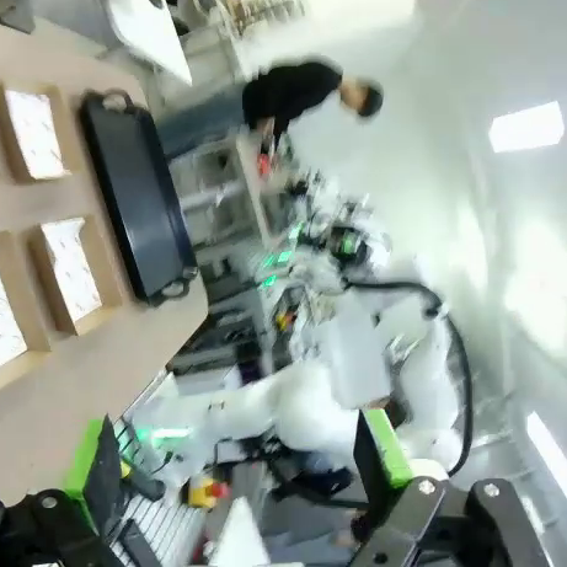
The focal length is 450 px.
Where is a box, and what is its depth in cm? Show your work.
Pixel: (75, 268)
Opposite edges: (59, 222), (95, 328)
Size in pixels = sqrt((95 - 59)**2 + (328 - 222)**2) = 112 px
Actual size ~ 15.1 cm
Depth = focal length * actual size / size in pixels = 450 * 15.1 / 112 = 60.7 cm
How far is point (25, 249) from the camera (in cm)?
49.8
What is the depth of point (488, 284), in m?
3.626
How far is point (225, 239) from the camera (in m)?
2.410
